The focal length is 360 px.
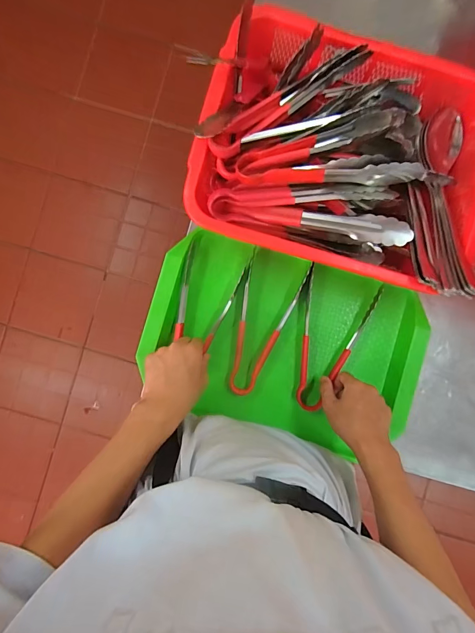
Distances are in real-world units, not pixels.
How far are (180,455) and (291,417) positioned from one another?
0.212 meters

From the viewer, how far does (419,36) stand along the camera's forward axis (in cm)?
61.3

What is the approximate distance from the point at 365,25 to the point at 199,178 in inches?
18.28

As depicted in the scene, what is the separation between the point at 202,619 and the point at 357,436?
282 millimetres

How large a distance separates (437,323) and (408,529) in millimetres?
332

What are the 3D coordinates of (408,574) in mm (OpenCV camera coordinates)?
(144, 217, 300)

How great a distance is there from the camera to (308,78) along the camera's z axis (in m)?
0.459

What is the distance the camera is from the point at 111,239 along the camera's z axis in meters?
1.408

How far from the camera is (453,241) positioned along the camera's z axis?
48.1 cm

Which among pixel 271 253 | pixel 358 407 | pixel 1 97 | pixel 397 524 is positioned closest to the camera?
pixel 397 524

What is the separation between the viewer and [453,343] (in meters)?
0.578

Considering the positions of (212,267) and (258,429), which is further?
(212,267)

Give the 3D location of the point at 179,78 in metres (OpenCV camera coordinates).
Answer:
(-0.199, -0.812, 1.213)

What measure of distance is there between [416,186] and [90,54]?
1.390 meters

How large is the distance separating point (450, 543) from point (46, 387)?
1.588m

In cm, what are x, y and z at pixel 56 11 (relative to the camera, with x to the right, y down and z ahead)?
(-62.4, -105.3, 122.6)

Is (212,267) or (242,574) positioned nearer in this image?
(242,574)

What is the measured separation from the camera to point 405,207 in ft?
1.712

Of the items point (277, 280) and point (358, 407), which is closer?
point (358, 407)

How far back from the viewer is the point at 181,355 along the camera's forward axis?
463mm

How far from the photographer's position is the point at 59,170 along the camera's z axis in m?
1.336

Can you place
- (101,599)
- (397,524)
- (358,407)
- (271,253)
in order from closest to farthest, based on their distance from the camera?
1. (101,599)
2. (397,524)
3. (358,407)
4. (271,253)

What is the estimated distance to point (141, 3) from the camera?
1.336m
